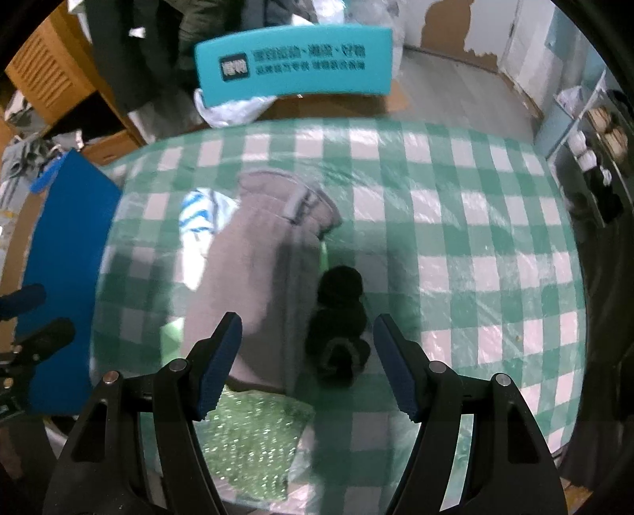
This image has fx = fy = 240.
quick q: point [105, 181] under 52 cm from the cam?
Yes

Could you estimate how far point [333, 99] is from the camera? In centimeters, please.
39.0 cm

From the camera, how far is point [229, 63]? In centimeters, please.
31.0 cm

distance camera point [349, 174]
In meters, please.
0.238 m

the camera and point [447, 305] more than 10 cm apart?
Yes

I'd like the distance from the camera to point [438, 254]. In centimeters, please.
20.8 cm

